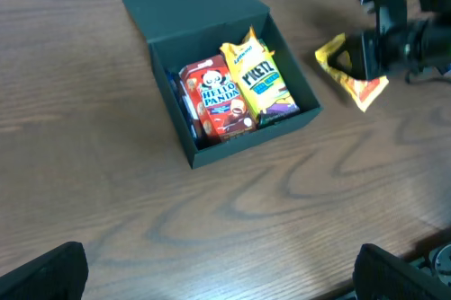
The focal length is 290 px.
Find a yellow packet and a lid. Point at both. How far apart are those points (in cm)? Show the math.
Yellow packet: at (255, 73), depth ~ 46.9 cm
Lid: at (168, 14), depth ~ 45.1 cm
Gap across the image ~ 16.1 cm
Depth gap = 46.9 - 45.1 = 1.8 cm
Straight-line distance = sqrt(gap across the image**2 + depth gap**2) = sqrt(16.1**2 + 1.8**2) = 16.2 cm
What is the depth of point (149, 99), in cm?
47.6
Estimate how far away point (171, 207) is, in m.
0.43
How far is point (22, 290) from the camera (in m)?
0.07
